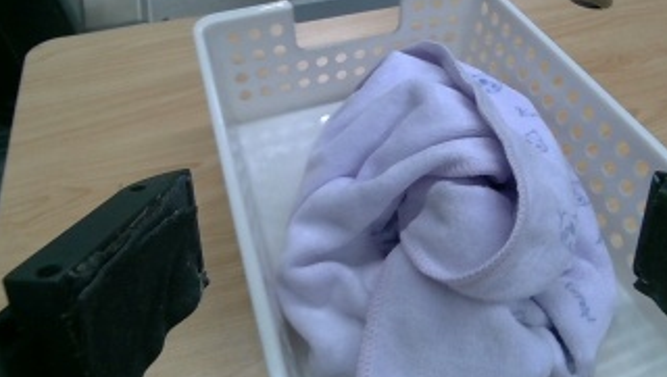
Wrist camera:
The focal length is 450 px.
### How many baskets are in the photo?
There is one basket.

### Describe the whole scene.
A crumpled, pale purple cloth lies in a white plastic container with holes in its sides. The container sits on a light wood-look table. Black gripper fingers show at the left and right edges of the photo.

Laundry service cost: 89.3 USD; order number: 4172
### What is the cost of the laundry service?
89.3 USD

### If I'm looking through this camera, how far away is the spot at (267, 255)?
0.274 m.

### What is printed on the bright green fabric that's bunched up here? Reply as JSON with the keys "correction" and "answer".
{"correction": "The fabric is pale purple, not bright green.", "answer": "It has faint blue printed markings on it."}

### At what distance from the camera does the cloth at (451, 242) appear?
0.190 m.

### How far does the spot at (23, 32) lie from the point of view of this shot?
1.154 m.

